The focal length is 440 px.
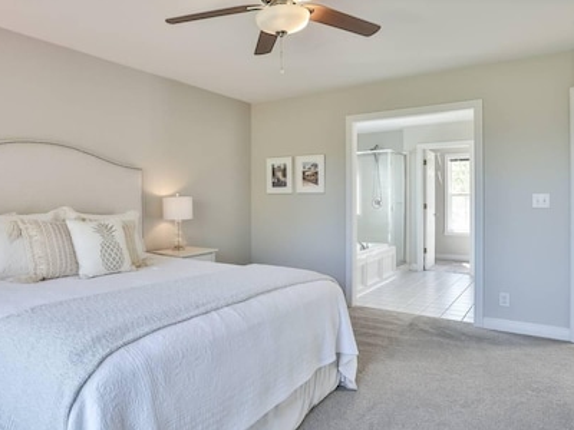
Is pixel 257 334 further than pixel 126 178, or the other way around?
pixel 126 178

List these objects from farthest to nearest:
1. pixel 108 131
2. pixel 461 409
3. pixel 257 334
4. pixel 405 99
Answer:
pixel 405 99 > pixel 108 131 > pixel 461 409 > pixel 257 334

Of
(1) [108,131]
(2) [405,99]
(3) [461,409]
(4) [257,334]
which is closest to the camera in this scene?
(4) [257,334]

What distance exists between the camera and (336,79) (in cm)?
443

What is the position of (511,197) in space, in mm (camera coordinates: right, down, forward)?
(1927, -158, 4092)

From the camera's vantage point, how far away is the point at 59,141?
128 inches

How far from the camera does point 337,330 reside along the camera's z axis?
2.72 m

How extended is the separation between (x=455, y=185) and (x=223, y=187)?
5.02m

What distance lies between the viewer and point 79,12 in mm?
2615

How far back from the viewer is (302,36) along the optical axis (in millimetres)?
3251

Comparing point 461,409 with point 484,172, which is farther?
point 484,172

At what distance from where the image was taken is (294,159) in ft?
16.9

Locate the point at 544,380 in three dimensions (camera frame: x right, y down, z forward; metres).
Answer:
(1.65, 1.08, 3.09)

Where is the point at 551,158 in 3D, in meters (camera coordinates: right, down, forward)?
(2.17, -0.47, 3.94)

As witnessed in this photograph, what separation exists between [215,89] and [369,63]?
1.64 m

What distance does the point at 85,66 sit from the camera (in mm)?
3420

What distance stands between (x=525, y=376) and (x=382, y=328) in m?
1.19

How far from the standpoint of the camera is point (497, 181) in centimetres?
414

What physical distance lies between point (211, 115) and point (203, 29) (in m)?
1.81

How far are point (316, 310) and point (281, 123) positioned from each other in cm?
318

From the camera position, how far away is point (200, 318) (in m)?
1.77

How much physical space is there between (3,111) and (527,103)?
165 inches

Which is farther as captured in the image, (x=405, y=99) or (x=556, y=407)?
(x=405, y=99)
